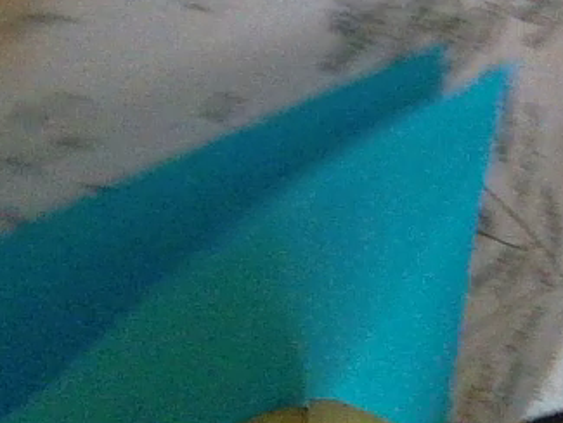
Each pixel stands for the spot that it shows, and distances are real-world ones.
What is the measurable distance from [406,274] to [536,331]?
0.075 metres

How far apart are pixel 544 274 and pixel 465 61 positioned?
0.070 metres

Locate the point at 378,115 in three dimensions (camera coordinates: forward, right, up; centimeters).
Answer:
(9.5, 1.4, 1.4)

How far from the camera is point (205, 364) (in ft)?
0.259

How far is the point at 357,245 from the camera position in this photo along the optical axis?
0.305 feet

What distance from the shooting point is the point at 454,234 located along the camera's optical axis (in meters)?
0.116

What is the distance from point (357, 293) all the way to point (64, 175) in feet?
0.154

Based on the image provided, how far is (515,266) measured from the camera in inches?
5.66

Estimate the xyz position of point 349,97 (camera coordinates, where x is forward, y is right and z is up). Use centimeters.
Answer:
(8.9, 0.9, 1.5)

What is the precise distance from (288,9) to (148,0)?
1.9 centimetres

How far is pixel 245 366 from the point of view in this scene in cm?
8.3

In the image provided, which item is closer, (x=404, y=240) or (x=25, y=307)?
(x=25, y=307)

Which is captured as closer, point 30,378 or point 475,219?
point 30,378

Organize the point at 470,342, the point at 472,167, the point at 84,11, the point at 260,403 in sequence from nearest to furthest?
the point at 84,11 → the point at 260,403 → the point at 472,167 → the point at 470,342

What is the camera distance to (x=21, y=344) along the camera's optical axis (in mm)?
63

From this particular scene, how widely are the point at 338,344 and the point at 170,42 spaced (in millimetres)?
49

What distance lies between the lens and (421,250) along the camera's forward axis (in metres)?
0.107

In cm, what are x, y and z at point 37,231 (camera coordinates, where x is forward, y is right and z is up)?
(6.3, -2.3, -0.2)

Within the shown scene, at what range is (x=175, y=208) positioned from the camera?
7.3 cm

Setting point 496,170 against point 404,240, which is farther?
point 496,170

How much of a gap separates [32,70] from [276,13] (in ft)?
0.097

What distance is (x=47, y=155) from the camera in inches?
2.44

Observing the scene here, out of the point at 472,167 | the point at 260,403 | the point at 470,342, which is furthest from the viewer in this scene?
the point at 470,342
